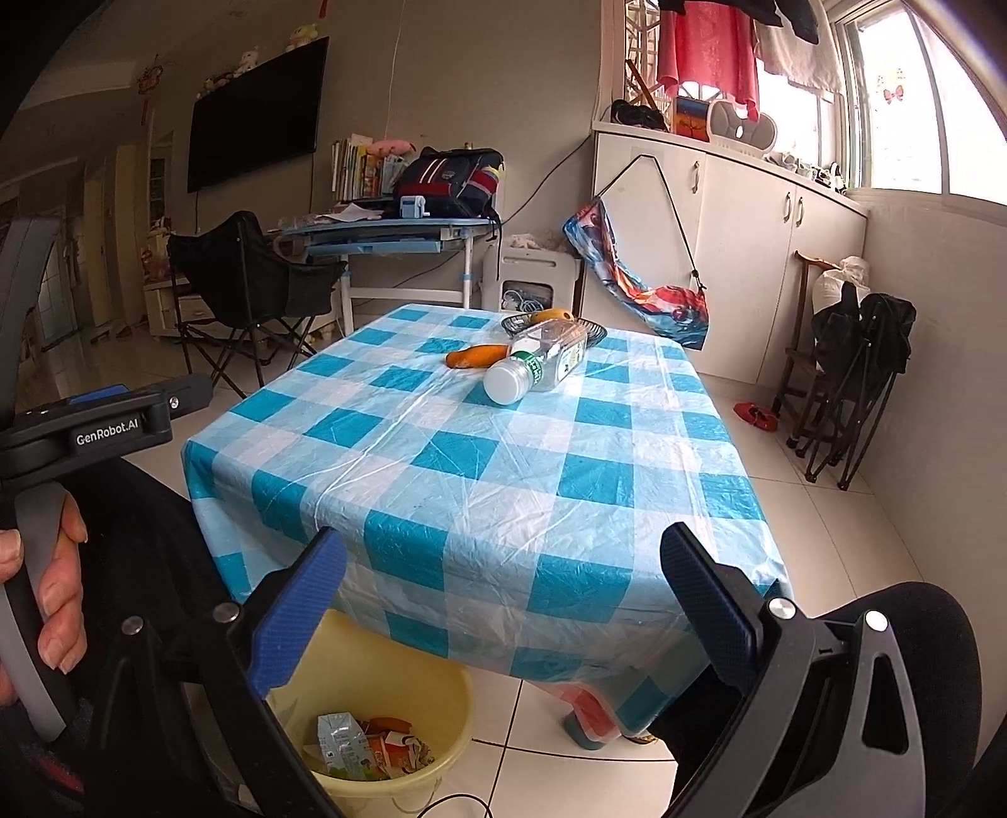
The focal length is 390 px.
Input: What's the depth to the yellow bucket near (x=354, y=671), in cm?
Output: 36.3 cm.
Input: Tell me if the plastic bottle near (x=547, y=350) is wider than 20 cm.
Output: No.
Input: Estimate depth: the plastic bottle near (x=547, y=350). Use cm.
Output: 38.7 cm.
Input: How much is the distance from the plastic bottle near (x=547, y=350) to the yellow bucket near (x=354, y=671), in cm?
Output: 42.9 cm.
